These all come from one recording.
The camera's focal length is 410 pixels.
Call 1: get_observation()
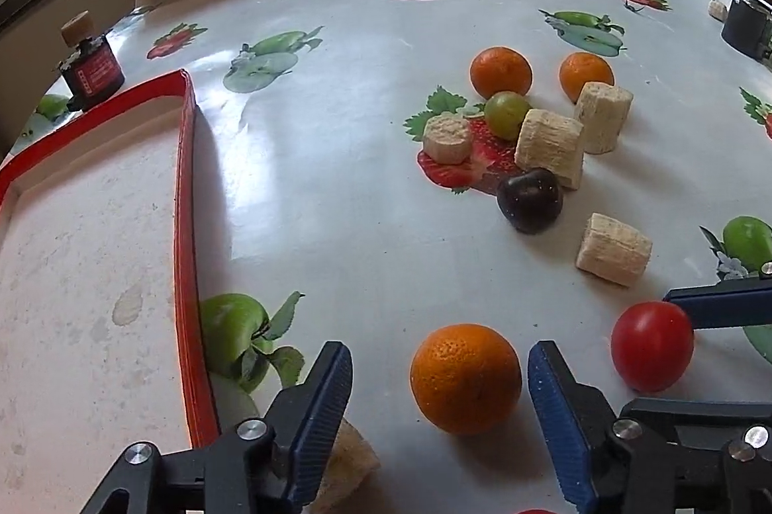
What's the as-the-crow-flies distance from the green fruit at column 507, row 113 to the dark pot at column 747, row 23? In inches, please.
13.8 inches
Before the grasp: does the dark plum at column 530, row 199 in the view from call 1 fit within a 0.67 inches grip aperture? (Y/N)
N
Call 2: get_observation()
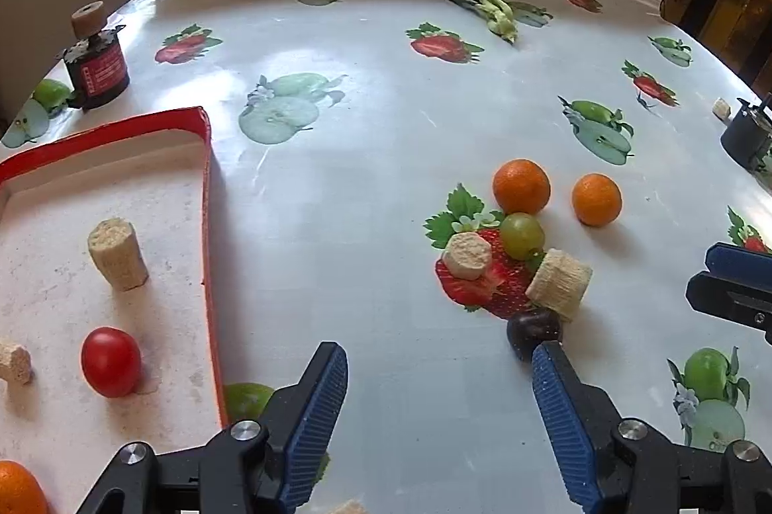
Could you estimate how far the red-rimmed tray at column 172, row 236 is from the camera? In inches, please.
7.9 inches
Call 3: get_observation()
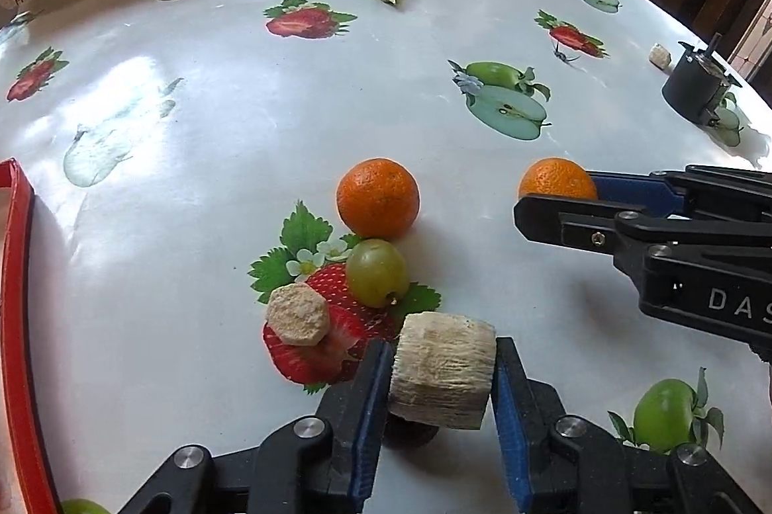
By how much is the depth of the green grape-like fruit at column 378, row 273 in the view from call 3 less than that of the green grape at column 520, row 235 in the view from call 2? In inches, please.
2.7 inches
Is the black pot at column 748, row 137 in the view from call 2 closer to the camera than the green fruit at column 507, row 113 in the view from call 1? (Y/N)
N
